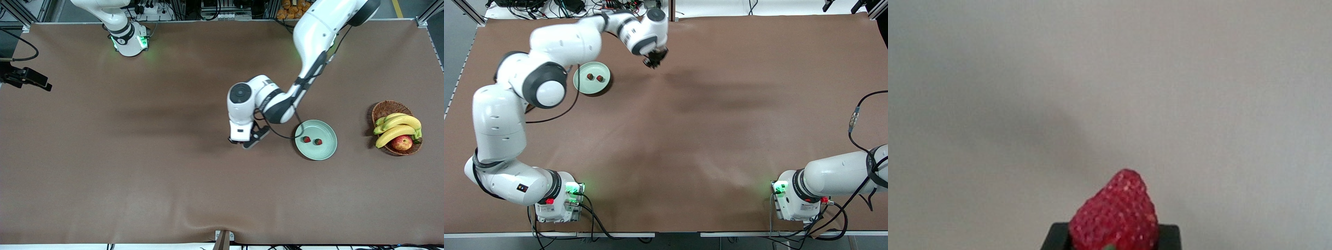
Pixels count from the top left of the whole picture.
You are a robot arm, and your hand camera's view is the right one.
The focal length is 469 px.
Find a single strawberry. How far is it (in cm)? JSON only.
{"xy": [1114, 230], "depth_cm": 14.0}
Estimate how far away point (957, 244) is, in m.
0.247
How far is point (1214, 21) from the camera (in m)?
0.247
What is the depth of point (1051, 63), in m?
0.247
